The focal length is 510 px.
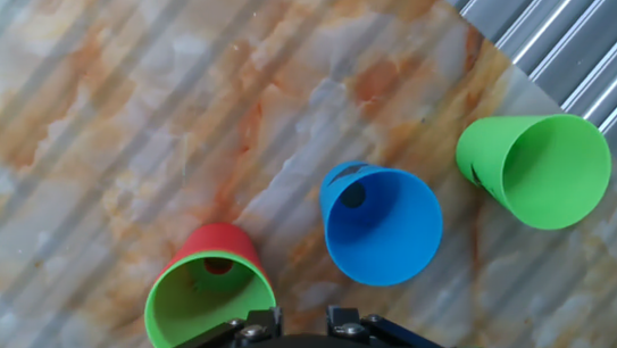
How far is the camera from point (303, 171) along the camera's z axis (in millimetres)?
397

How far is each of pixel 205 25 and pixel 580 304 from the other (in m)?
0.392

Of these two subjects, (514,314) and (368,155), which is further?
(514,314)

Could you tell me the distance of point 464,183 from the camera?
417mm

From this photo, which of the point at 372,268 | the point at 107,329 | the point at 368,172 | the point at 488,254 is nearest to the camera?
the point at 368,172

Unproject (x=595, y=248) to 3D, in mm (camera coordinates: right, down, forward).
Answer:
(249, 64, 444)

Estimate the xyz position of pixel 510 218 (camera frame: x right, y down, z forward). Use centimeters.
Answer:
(16.9, 3.7, 42.8)

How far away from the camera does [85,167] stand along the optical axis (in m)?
0.375

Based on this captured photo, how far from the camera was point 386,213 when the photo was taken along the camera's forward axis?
39.5cm

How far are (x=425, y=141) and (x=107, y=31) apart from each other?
248mm

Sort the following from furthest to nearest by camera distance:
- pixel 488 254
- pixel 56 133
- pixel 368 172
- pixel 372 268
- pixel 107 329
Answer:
1. pixel 488 254
2. pixel 107 329
3. pixel 56 133
4. pixel 372 268
5. pixel 368 172

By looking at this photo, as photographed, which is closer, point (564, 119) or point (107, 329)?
point (564, 119)

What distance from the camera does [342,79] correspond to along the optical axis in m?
0.388

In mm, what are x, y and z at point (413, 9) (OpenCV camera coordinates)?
(78, -123, 385)

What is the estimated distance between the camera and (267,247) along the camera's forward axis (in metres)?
0.405

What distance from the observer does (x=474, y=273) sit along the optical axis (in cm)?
43.3

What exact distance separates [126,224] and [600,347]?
0.425 metres

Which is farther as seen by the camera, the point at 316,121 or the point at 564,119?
the point at 316,121

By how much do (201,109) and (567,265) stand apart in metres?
0.334

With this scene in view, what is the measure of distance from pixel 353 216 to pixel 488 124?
12.3cm

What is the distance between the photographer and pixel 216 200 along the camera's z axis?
392 mm

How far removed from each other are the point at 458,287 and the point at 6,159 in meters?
0.363

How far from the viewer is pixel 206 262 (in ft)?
1.302
